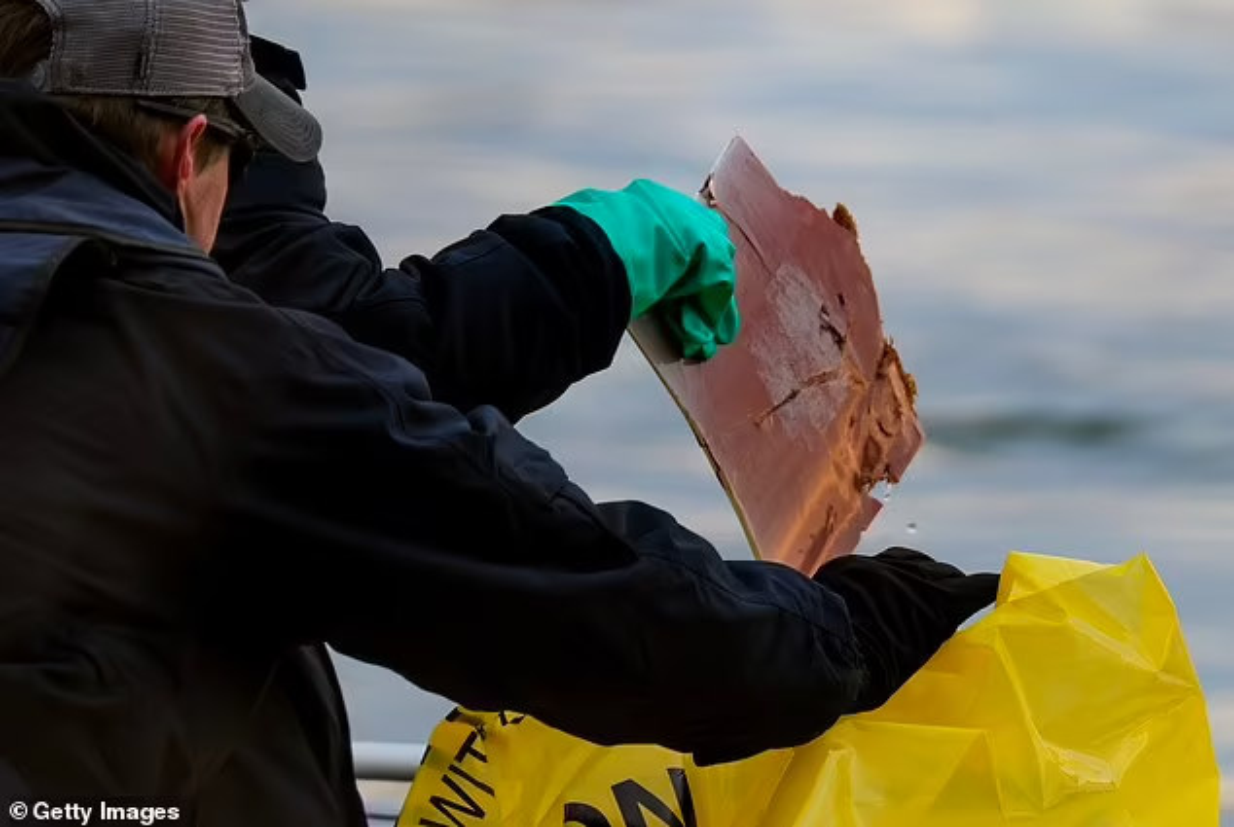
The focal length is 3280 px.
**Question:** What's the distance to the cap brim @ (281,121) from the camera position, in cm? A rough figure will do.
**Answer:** 220 cm

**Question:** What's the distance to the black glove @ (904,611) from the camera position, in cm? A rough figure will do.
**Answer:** 230 cm

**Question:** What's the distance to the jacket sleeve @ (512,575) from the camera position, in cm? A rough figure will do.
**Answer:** 203 cm

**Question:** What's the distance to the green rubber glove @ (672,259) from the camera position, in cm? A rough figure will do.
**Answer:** 247 cm

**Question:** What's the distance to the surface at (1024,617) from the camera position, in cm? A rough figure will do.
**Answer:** 236 cm

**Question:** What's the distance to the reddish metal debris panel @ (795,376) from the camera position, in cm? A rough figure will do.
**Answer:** 257 cm

